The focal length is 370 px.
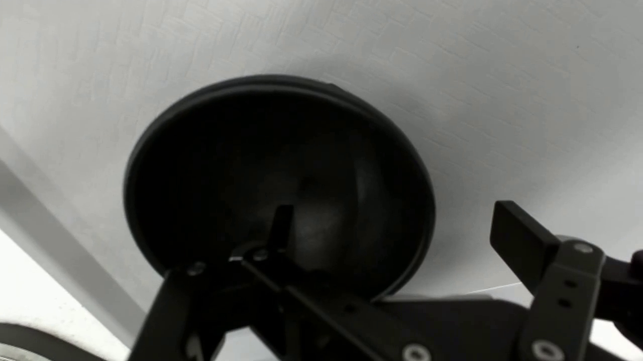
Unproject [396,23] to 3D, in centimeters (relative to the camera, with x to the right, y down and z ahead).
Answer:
(3.1, -6.8, 16.2)

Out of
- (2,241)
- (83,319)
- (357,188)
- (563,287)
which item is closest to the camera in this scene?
(563,287)

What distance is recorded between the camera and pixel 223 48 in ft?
0.555

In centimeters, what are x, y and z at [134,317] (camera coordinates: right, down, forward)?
(-14.1, 10.5, 27.1)

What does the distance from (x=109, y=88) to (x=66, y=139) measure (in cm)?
4.3

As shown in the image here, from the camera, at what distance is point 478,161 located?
19.8cm

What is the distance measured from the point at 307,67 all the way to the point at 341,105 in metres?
0.066

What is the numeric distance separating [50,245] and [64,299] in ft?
0.240

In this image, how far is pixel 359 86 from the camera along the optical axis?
0.177 metres

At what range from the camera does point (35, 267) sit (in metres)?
0.256

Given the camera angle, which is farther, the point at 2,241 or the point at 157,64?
the point at 2,241

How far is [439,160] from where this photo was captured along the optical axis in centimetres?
19.9

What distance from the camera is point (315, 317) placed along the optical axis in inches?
3.31

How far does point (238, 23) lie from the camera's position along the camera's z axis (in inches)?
6.42

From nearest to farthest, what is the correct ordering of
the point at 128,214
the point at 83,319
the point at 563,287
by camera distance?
the point at 563,287 < the point at 128,214 < the point at 83,319

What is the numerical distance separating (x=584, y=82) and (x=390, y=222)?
0.114 meters

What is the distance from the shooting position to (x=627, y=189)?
8.12 inches

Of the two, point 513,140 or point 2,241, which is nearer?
point 513,140

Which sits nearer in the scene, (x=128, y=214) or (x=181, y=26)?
(x=128, y=214)

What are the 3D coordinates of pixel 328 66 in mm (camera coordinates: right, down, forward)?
(2, -52, 173)

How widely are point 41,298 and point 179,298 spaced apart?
257mm

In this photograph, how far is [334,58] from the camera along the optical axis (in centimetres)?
17.0

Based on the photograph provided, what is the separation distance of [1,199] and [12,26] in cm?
9.9
